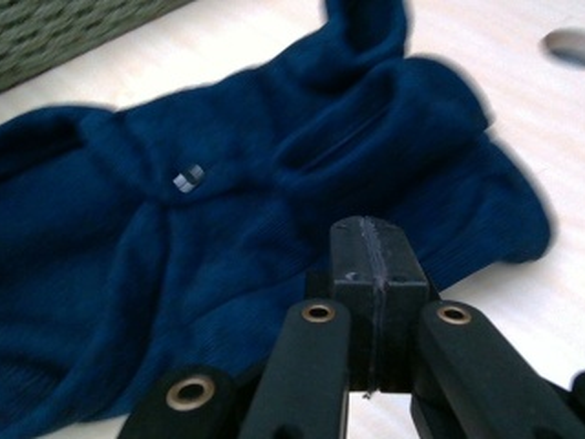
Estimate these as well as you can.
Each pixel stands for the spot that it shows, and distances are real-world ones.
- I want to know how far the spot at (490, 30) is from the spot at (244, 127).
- around 21.9 centimetres
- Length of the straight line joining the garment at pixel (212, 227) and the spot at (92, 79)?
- around 19.2 centimetres
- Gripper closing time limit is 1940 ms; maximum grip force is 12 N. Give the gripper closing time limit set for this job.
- 1940 ms
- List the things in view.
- Blue knit fabric, small silvery object, black gripper, woven-textured grey-green item, pale surface, partly visible rounded grey thing
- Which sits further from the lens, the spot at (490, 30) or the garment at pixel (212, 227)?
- the spot at (490, 30)
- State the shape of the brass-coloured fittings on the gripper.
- They are round and ring-shaped.
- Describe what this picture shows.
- A black gripper reaches over a crumpled dark blue knit fabric with a small shiny silvery object on it, lying on a pale surface.
